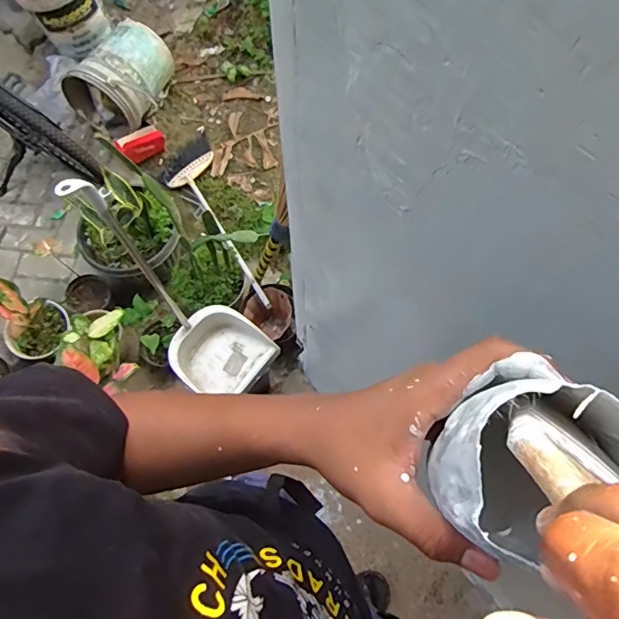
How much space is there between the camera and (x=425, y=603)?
1389 mm

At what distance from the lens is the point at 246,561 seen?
0.32 m

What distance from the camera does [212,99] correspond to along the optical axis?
7.018 ft

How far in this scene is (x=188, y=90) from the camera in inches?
85.55

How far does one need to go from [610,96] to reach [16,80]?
92.32 inches

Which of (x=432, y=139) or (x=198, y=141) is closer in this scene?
(x=432, y=139)

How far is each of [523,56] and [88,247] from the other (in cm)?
158.5

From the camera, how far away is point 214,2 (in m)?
2.28

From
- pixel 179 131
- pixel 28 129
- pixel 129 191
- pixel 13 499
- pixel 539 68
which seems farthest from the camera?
pixel 179 131

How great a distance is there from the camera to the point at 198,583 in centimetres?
25.2

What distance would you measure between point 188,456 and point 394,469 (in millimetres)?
169

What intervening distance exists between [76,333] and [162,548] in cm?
145.3

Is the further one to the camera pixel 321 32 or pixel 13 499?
pixel 321 32

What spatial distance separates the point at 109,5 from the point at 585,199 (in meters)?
2.65

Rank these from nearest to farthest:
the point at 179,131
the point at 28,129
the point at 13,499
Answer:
1. the point at 13,499
2. the point at 28,129
3. the point at 179,131

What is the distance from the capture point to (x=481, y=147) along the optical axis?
1.316 feet

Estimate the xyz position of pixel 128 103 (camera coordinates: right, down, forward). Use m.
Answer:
(-0.702, -0.799, 1.902)

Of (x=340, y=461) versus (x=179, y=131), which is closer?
(x=340, y=461)

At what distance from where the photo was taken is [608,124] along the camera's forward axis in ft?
1.00

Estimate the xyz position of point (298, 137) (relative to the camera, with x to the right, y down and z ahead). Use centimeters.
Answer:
(-1.4, -21.8, 62.1)

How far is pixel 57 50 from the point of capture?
2.12m

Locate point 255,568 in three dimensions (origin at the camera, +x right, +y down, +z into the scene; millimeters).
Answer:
(-36, 173, 329)
